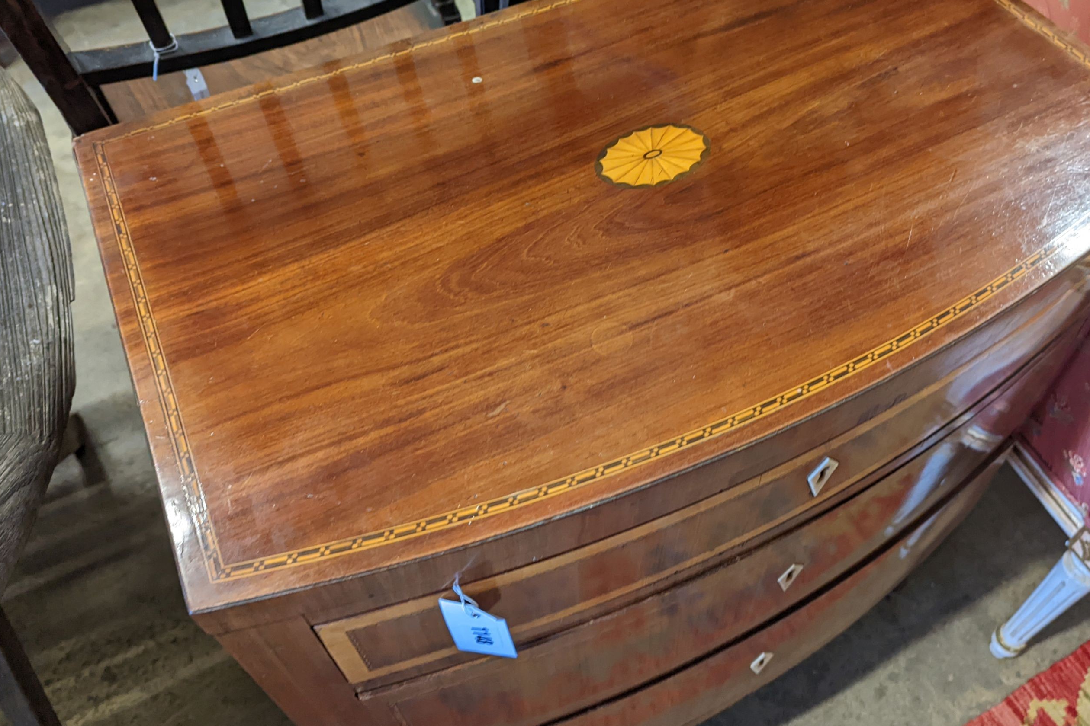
How far does the camera sit from the auction tag, in inches? Leave out the unit.
31.4
the depth at the top drawer front at (x=644, y=545), in inches? Leave out the unit.
32.7
Tell me how far into the scene point (x=323, y=143) sits, measured from the camera. Give it in inches. Leave out the unit.
37.9
Work out how far point (x=190, y=290) is from the camera's viewpoint. Give it in inches. Leave out the unit.
33.7
In the actual world, the auction tag at (x=475, y=626) is how far from the top drawer front at (x=644, y=545), in inches? Leave out the unit.
5.6
